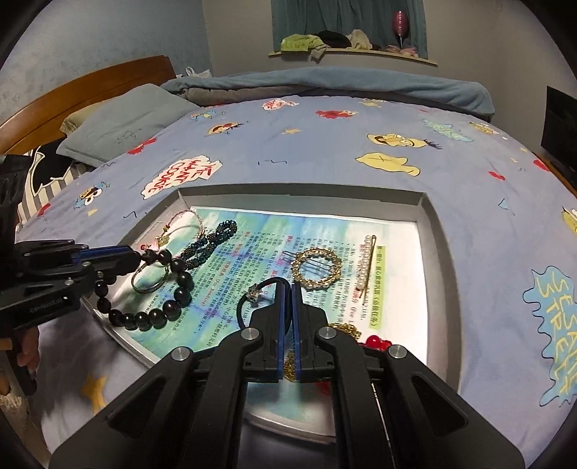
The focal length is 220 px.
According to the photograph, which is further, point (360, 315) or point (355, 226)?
point (355, 226)

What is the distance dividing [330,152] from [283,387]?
0.343 metres

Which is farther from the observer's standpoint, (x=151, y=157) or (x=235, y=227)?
(x=151, y=157)

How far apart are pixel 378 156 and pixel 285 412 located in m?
0.354

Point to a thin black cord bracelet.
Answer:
(252, 299)

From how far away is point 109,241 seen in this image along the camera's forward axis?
256 millimetres

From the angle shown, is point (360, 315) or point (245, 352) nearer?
point (245, 352)

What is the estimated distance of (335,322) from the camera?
0.137 m

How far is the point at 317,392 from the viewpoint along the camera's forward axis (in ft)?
0.334

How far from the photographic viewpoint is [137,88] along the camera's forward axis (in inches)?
32.44

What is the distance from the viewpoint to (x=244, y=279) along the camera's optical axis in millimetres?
178

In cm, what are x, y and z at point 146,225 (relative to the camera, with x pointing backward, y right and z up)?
(-23.0, -16.8, 1.4)

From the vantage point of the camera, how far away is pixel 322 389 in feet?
0.337

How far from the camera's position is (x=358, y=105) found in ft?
2.202

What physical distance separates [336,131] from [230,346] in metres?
0.480

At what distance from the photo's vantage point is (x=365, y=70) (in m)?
0.791

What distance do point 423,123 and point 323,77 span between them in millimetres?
593

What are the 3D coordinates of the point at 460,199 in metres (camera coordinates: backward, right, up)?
(-0.214, 0.221, 0.047)
